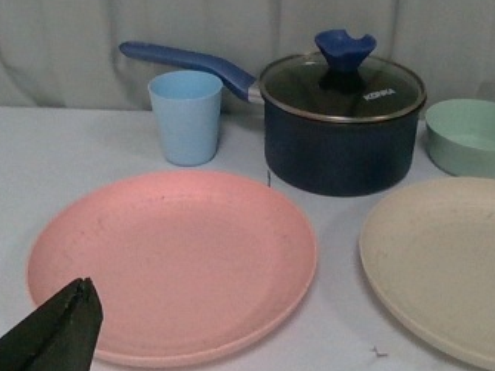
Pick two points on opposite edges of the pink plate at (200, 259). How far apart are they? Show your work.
True size ≈ 21.9 cm
Edge pixels: (28, 282), (316, 255)
Size in pixels = √((316 - 28)² + (282 - 255)²) = 289 px
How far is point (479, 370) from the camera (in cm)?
40.3
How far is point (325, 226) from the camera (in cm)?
54.6
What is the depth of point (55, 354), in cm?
8.3
